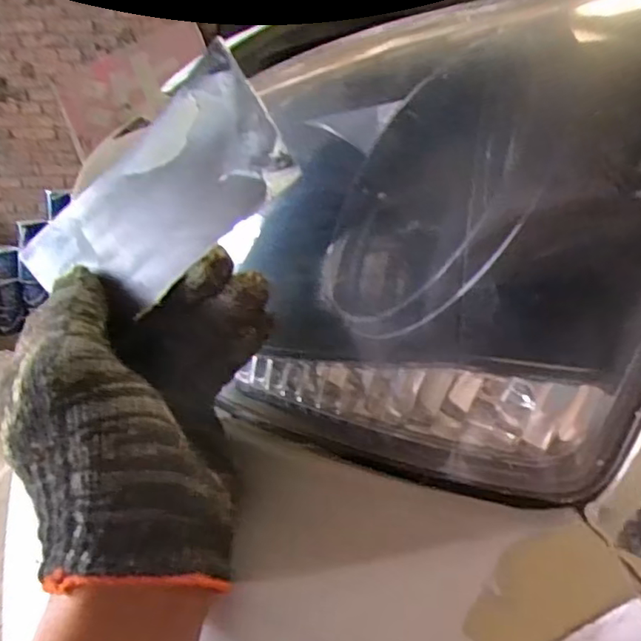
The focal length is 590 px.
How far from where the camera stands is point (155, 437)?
0.194 metres

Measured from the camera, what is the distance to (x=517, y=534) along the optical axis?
206 millimetres

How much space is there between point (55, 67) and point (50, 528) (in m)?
1.920

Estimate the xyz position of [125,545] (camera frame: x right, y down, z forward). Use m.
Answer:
(-0.060, 0.069, 0.181)

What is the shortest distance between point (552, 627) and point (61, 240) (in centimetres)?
24.1

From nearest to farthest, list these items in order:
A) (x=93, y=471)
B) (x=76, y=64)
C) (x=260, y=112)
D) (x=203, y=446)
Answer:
(x=93, y=471) → (x=260, y=112) → (x=203, y=446) → (x=76, y=64)

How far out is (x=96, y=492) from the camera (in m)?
0.180

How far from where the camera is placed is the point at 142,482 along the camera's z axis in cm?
18.6

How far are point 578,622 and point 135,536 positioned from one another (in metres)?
0.149

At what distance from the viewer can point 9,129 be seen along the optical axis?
181.6 centimetres

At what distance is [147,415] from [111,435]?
1.4cm

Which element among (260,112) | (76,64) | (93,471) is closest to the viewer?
(93,471)

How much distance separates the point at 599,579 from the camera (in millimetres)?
197

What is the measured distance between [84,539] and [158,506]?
23 mm

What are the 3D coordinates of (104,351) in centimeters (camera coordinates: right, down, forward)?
(-7.2, 1.0, 19.8)

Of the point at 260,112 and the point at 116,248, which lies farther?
the point at 116,248

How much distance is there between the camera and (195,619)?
0.210m

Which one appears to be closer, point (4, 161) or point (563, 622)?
point (563, 622)

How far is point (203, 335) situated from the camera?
0.782 ft

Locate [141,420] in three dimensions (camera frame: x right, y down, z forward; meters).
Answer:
(-0.058, 0.032, 0.193)

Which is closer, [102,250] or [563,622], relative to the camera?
[563,622]

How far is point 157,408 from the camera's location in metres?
0.200

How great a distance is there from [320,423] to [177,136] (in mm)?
126
